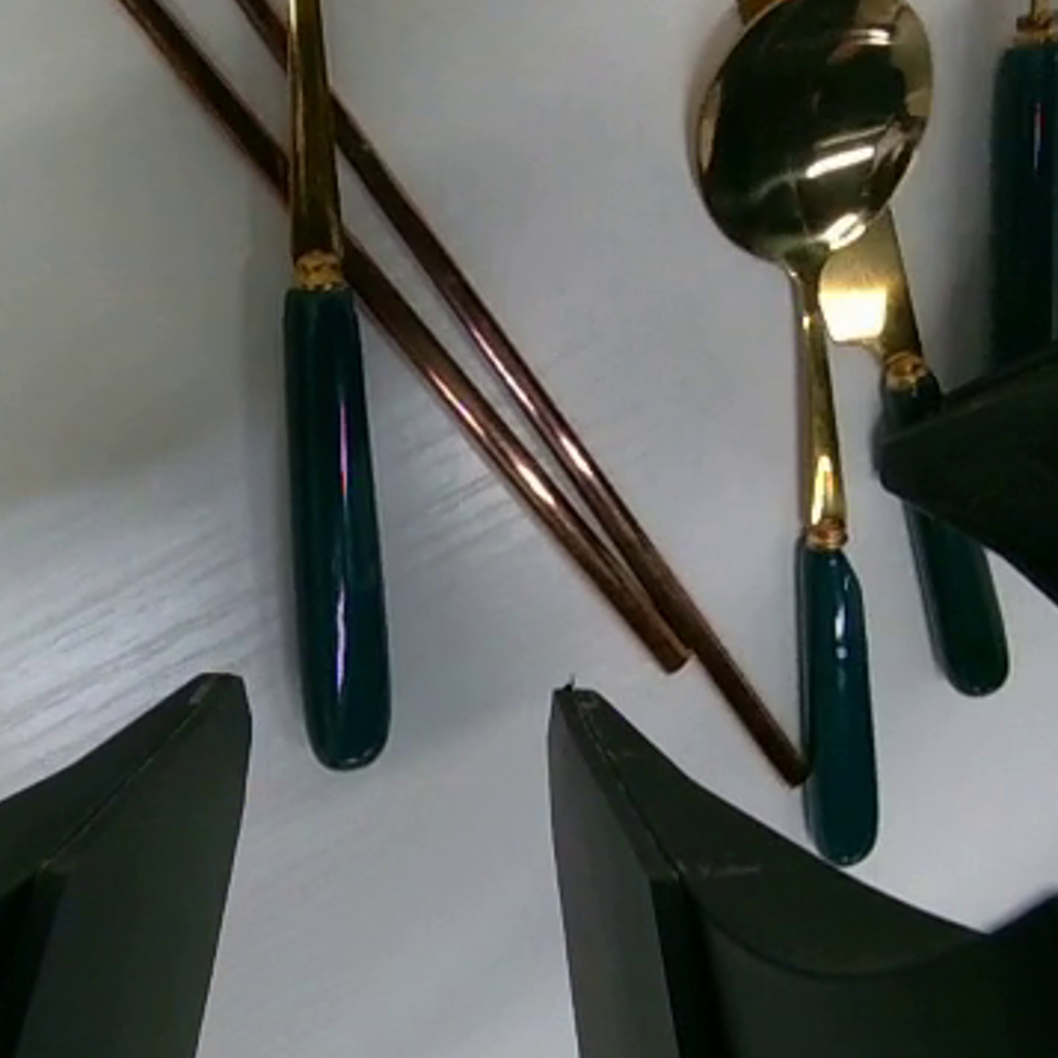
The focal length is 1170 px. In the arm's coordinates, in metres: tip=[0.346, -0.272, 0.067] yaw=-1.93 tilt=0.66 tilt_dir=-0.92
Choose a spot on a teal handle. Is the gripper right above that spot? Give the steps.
Teal handle: at (333, 478)
Spot straight below the gripper: (293, 592)
Error right in the picture ≈ 0.007 m
Error up in the picture ≈ 0.019 m
Picture right, in the arm's axes = (cos(yaw), sin(yaw)) = (cos(-1.93), sin(-1.93)) = (-0.352, -0.936)
Picture up, in the arm's axes = (-sin(yaw), cos(yaw)) = (0.936, -0.352)
Move = error right · picture right + error up · picture up = 0.007 · (-0.352, -0.936) + 0.019 · (0.936, -0.352) = (0.015, -0.013) m
New position = tip + move = (0.346, -0.272) + (0.015, -0.013) = (0.361, -0.285) m
Length of the move = √(0.015² + (-0.013)²) = 0.01985 m
Lined up (within 0.02 m)? 0.01985 < 0.02, so yes
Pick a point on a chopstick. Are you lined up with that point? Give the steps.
Chopstick: at (644, 588)
Spot straight below the gripper: (293, 592)
Error right in the picture ≈ 0.072 m
Error up in the picture ≈ -0.012 m
Picture right, in the arm's axes = (cos(yaw), sin(yaw)) = (cos(-1.93), sin(-1.93)) = (-0.352, -0.936)
Picture up, in the arm's axes = (-sin(yaw), cos(yaw)) = (0.936, -0.352)
Move = error right · picture right + error up · picture up = 0.072 · (-0.352, -0.936) + (-0.012) · (0.936, -0.352) = (-0.037, -0.063) m
New position = tip + move = (0.346, -0.272) + (-0.037, -0.063) = (0.309, -0.335) m
Length of the move = √((-0.037)² + (-0.063)²) = 0.073 m
Lined up (within 0.02 m)? 0.073 ≥ 0.02, so no
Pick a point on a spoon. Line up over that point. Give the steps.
Spoon: at (813, 114)
Spot straight below the gripper: (293, 592)
Error right in the picture ≈ 0.085 m
Error up in the picture ≈ 0.073 m
Picture right, in the arm's axes = (cos(yaw), sin(yaw)) = (cos(-1.93), sin(-1.93)) = (-0.352, -0.936)
Picture up, in the arm's axes = (-sin(yaw), cos(yaw)) = (0.936, -0.352)
Move = error right · picture right + error up · picture up = 0.085 · (-0.352, -0.936) + 0.073 · (0.936, -0.352) = (0.038, -0.105) m
New position = tip + move = (0.346, -0.272) + (0.038, -0.105) = (0.384, -0.377) m
Length of the move = √(0.038² + (-0.105)²) = 0.112 m
Lined up before the move (within 0.02 m)? 0.112 ≥ 0.02, so no
